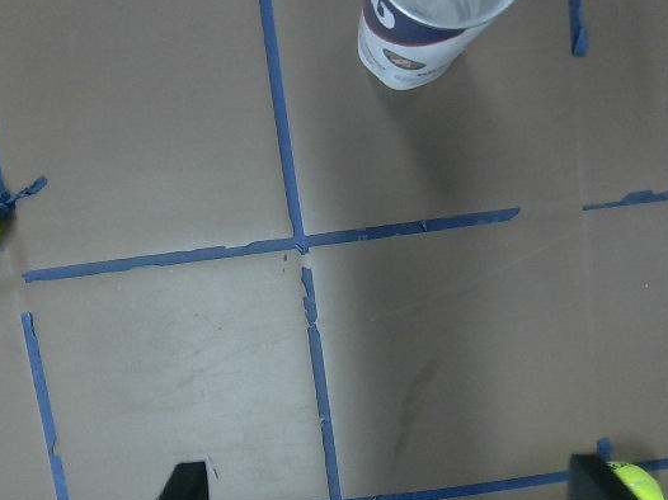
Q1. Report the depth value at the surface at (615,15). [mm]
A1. 470 millimetres or so.

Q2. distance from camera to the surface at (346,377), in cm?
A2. Depth: 50.9 centimetres.

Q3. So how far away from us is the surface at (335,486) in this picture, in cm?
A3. Around 52.2 centimetres.

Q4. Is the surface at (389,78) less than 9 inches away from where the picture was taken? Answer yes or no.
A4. No

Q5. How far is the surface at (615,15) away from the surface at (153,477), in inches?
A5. Around 21.7 inches, point to point.

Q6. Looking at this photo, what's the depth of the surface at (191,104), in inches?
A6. 18.9 inches.

